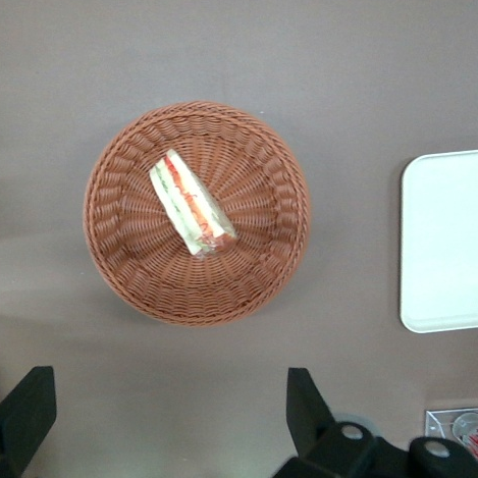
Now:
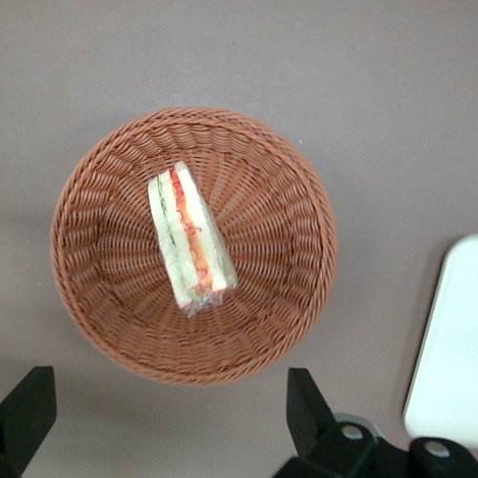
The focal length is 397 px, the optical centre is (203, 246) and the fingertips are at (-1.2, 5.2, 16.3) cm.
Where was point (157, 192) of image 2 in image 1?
[157, 176]
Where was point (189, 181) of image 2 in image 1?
[180, 162]
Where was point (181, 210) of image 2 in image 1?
[179, 185]
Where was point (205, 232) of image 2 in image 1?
[200, 197]
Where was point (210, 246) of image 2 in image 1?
[206, 206]
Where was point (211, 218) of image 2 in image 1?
[203, 187]
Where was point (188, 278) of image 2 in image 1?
[194, 232]
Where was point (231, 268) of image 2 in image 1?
[228, 222]
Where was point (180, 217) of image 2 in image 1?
[179, 190]
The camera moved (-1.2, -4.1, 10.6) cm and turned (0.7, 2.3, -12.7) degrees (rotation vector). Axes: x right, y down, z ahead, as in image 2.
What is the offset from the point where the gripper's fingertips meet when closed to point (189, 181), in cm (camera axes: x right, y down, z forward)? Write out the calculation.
Same point in image 1: (180, 162)
Lens distortion: small
With the camera's turn undone = (180, 162) rotated by (-0.7, -2.3, 12.7) degrees = (183, 162)
Disparity in y = 162 - 181 = -19 px
Pixels from centre = 162 - 246 = -84 px
Depth = (focal length · move down - pixels from centre · move ahead) / disparity = (397 · (-4.1) - (-84) · 10.6) / (-19) = (-1627.7 - (-890.4)) / (-19) = -737.3 / (-19) = 38.8 cm
Right of the camera = (x - centre x) · depth / focal length = (189 - 203) · 38.8 / 397 = -1.4 cm
Down from the camera = (y - centre y) · depth / focal length = (181 - 246) · 38.8 / 397 = -6.4 cm
From the fingertips = (right, down, depth) - fingertips = (-1.4, -6.4, 38.8) - (-1.2, 5.2, 16.3) = (-0.2, -11.6, 22.5) cm
Between the fingers? no
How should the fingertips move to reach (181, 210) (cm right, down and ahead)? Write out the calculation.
Same point in image 1: (179, 185)
Lens distortion: small
With the camera's turn undone = (179, 185) rotated by (-0.7, -2.3, 12.7) degrees = (177, 184)
Disparity in y = 184 - 210 = -26 px
Pixels from centre = 184 - 246 = -62 px
Depth = (focal length · move down - pixels from centre · move ahead) / disparity = (397 · (-4.1) - (-62) · 10.6) / (-26) = (-1627.7 - (-657.2)) / (-26) = -970.5 / (-26) = 37.3 cm
Right of the camera = (x - centre x) · depth / focal length = (181 - 203) · 37.3 / 397 = -2.1 cm
Down from the camera = (y - centre y) · depth / focal length = (210 - 246) · 37.3 / 397 = -3.4 cm
From the fingertips = (right, down, depth) - fingertips = (-2.1, -3.4, 37.3) - (-1.2, 5.2, 16.3) = (-0.9, -8.6, 21.0) cm
Between the fingers? no
